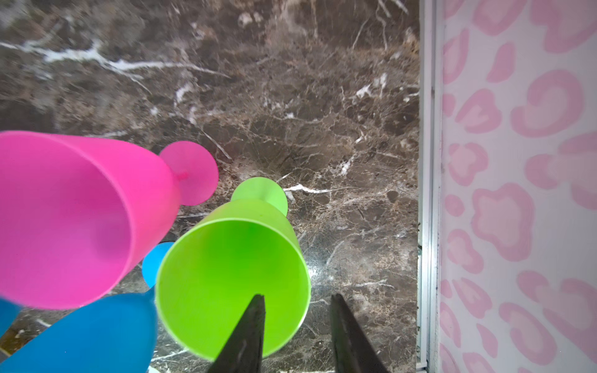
Find the depth of the spot at <146, 130>. [millimetres] Roughly is fine. -> 248
Tell me the distance from the viewpoint to the spot at <396, 306>. [millimetres] Roughly is fine. -> 322
Find the distance between the spot at <219, 139> and the camera. [millimetres] Roughly is fine. -> 257
What distance separates the spot at <363, 114> from the camera? [millimetres] Roughly is fine. -> 268
Give me the depth of the spot at <159, 74>. [millimetres] Roughly is fine. -> 239
If I drew a straight line from the spot at <363, 114> to the spot at <396, 306>, how long would it be? [millimetres] Roughly is fine. -> 273
From the camera's point of view, is the spot at <307, 102> more than 130 mm away? (yes/no) -> Yes
